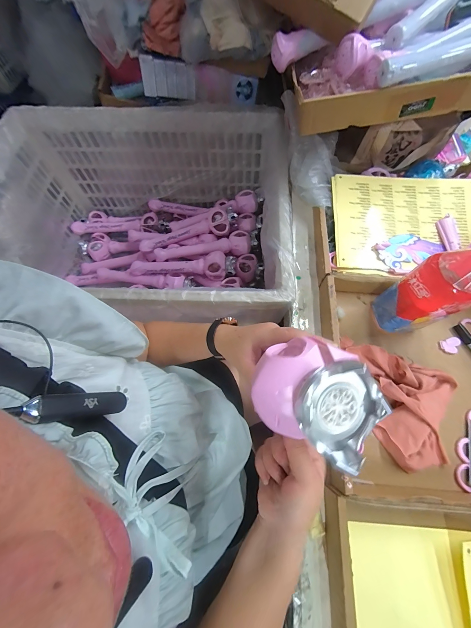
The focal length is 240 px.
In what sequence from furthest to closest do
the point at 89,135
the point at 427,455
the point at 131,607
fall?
the point at 89,135 > the point at 427,455 > the point at 131,607

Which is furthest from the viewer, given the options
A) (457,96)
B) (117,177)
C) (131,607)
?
(117,177)

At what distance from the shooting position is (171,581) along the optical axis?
0.22m

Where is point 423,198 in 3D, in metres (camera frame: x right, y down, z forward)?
(0.402, -0.246, 0.503)

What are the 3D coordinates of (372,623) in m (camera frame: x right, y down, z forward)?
(0.180, 0.407, 0.308)

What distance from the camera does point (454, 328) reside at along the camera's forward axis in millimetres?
453

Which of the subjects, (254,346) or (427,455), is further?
(427,455)

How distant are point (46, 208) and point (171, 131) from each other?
0.49 meters

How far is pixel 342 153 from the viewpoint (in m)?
0.57

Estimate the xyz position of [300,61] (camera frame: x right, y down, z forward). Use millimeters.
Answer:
(132, -506, 476)

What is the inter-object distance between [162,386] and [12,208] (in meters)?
0.72

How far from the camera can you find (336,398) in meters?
0.17

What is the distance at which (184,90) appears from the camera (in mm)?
726

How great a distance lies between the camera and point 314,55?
48.0cm

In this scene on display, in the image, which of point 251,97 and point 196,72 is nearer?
point 196,72

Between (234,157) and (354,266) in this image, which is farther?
(234,157)

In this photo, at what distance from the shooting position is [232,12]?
525mm

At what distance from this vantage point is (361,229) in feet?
1.59

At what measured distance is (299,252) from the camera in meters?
0.53

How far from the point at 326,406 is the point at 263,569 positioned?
20.0cm

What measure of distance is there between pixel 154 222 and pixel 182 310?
61.6 cm

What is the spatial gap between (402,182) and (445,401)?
0.45m

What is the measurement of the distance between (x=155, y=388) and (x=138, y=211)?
0.92 m
